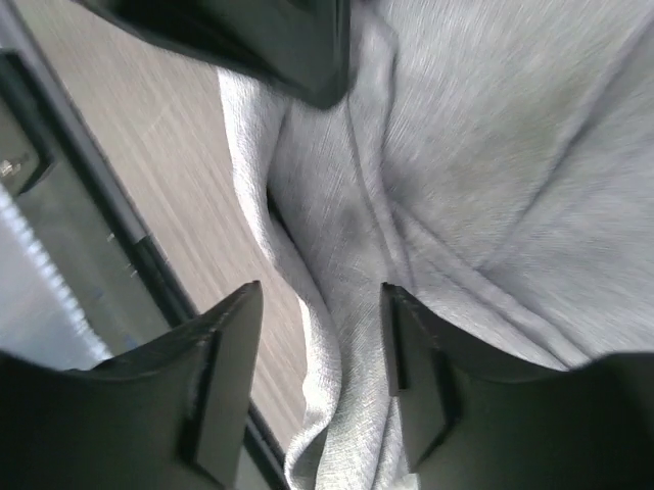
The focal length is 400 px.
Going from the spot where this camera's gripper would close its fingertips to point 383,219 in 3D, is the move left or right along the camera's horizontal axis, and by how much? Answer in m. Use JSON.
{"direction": "right", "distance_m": 0.025}

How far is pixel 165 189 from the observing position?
8.70 inches

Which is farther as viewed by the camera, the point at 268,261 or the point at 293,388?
the point at 293,388

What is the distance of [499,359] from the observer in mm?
77

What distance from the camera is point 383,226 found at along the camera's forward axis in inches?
6.32

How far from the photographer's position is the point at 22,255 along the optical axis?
0.350m

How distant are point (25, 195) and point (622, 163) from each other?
0.370 m

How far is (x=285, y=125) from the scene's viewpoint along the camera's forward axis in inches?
6.46

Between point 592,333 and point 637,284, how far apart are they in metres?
0.023

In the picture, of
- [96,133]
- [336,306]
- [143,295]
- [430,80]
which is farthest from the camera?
[143,295]

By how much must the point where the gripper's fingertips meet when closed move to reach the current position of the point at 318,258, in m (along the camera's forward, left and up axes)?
(0.036, 0.002, 0.011)

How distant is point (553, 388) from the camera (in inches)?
1.63

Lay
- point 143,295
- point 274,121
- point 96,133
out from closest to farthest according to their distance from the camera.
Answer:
point 274,121 → point 96,133 → point 143,295

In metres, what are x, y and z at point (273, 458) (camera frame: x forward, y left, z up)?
(0.293, 0.041, -0.158)

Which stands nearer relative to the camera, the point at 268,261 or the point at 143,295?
the point at 268,261

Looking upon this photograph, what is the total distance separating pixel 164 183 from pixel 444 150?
0.154m

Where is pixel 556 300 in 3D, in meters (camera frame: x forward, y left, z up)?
(0.138, -0.079, -0.019)

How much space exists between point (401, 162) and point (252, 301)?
0.073m

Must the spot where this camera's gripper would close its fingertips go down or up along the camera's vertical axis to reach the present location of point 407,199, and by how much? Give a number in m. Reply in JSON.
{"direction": "up", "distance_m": 0.035}

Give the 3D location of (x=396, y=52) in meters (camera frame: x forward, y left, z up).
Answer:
(0.131, -0.023, 0.064)

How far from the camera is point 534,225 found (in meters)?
0.132

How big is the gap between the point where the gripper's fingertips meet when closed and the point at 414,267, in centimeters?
4.0

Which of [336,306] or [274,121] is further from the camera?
[336,306]

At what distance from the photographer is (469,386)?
0.057 meters

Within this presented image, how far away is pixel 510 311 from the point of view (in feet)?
0.486

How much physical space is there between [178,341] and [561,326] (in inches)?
5.02

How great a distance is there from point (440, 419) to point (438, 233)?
8.9 cm
